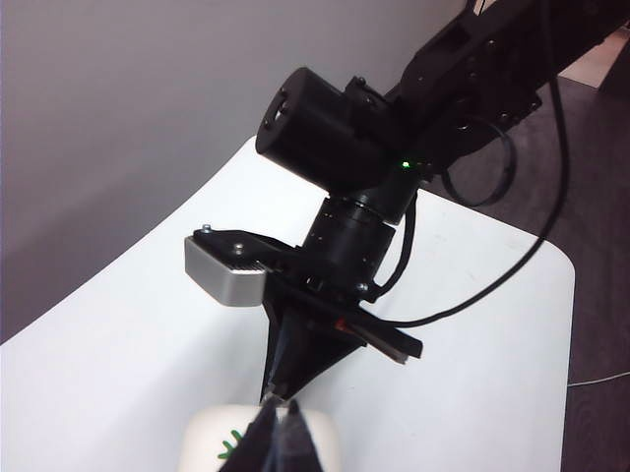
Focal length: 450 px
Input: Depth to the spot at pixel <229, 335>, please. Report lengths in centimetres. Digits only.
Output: 40.4
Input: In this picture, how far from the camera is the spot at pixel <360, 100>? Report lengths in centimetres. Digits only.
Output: 27.0
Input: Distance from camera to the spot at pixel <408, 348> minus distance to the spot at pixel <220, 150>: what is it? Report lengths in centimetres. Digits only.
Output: -91.5
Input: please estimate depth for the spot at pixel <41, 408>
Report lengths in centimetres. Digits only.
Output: 33.1
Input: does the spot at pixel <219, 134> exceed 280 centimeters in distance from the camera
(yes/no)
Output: No
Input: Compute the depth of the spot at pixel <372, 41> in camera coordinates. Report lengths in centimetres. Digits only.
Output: 171.6
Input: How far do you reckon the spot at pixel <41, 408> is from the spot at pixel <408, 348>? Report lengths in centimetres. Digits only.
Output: 27.5
